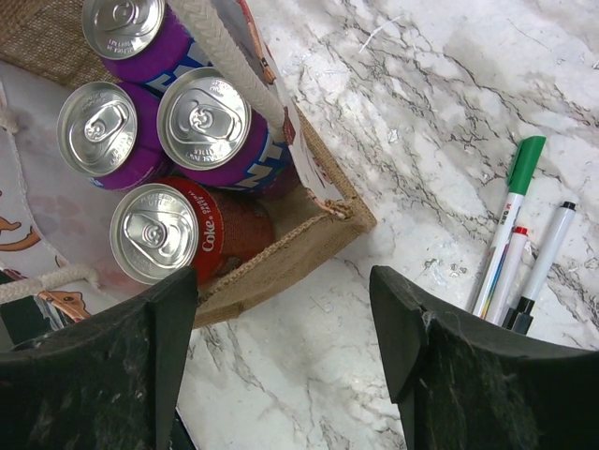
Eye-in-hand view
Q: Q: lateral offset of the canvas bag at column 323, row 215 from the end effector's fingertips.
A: 1.5 cm to the right or so.
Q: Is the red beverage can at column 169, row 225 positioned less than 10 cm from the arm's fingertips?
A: yes
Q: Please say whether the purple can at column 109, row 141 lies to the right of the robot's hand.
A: no
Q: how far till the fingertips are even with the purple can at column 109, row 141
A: Estimated 8.6 cm.
